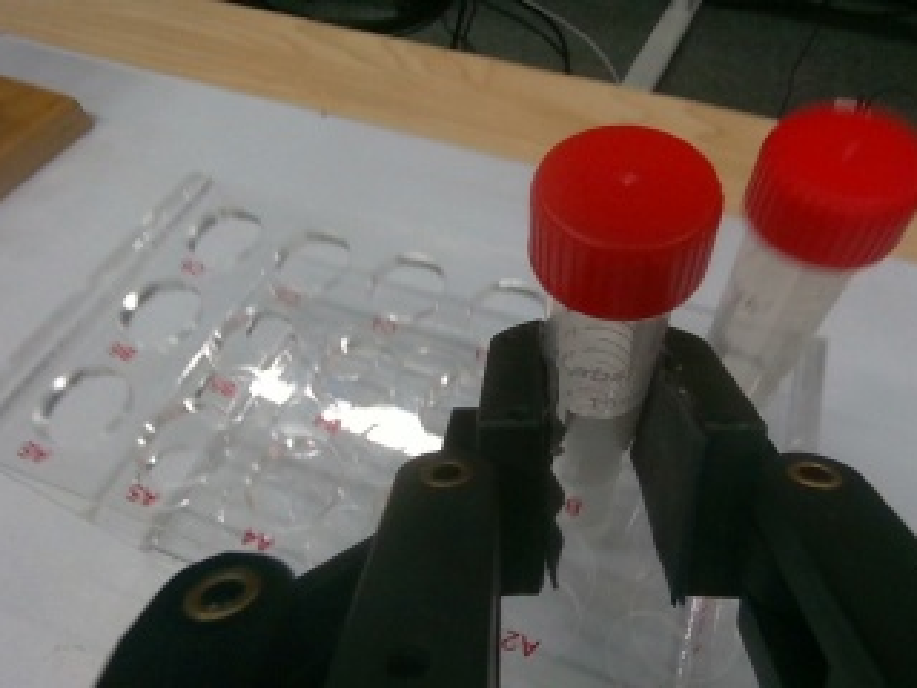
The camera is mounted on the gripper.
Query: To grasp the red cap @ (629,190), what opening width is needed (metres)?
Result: 0.015 metres
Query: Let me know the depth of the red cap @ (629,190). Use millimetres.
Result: 51 millimetres
